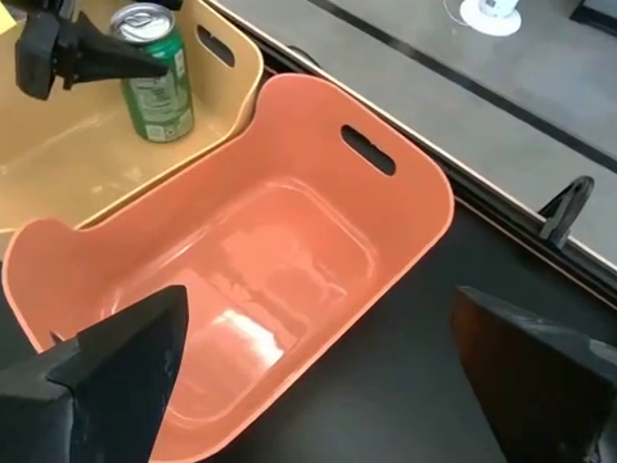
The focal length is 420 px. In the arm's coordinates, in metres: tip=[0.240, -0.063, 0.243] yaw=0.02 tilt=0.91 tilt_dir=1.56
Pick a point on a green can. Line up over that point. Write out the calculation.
Green can: pixel (163, 106)
Spot straight below the gripper: (283, 426)
Offset right in the image ~ -0.114 m
Offset up in the image ~ 0.265 m
Image right, in the arm's axes = (cos(yaw), sin(yaw)) = (cos(0.02), sin(0.02)) = (1.000, 0.020)
Image up, in the arm's axes = (-sin(yaw), cos(yaw)) = (-0.020, 1.000)
Move = offset right * image right + offset up * image up = -0.114 * (1.000, 0.020) + 0.265 * (-0.020, 1.000) = (-0.119, 0.263) m
Target = tip + move = (0.240, -0.063) + (-0.119, 0.263) = (0.121, 0.200) m
Distance to move = sqrt((-0.119)**2 + 0.263**2) = 0.289 m
Lined up already (within 0.02 m)? 0.289 >= 0.02, so no
